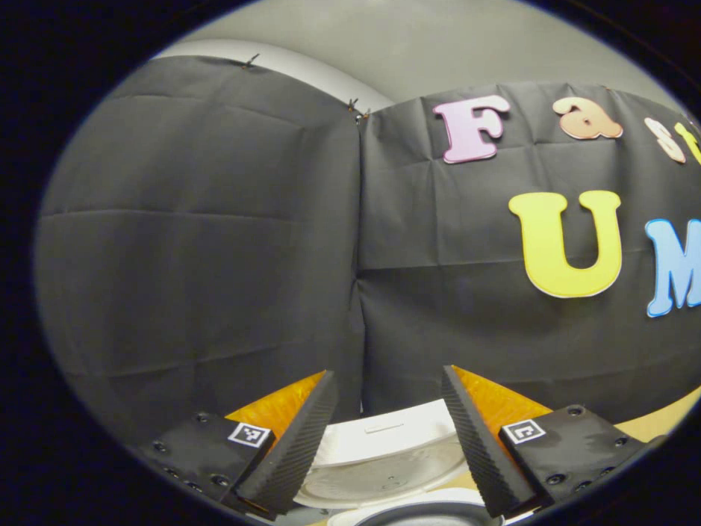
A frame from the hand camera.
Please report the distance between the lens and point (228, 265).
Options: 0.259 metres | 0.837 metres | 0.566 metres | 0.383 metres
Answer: 0.566 metres
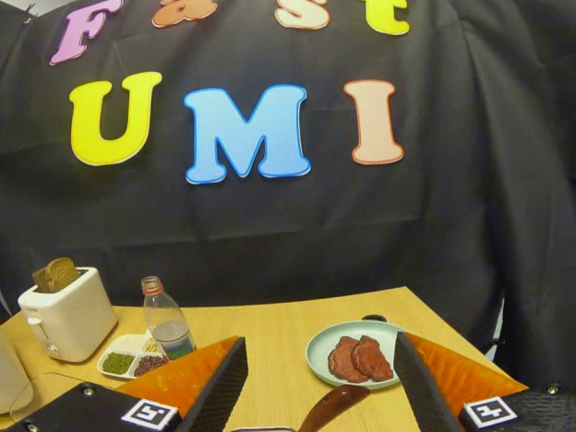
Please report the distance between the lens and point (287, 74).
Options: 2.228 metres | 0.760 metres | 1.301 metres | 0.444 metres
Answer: 0.760 metres
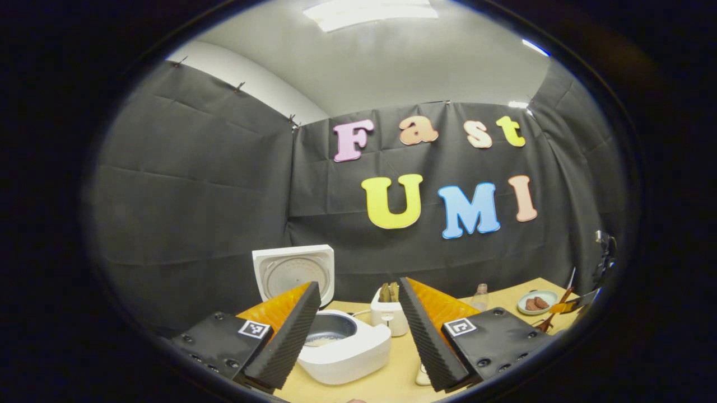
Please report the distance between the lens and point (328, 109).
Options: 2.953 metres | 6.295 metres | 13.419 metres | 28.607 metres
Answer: 2.953 metres
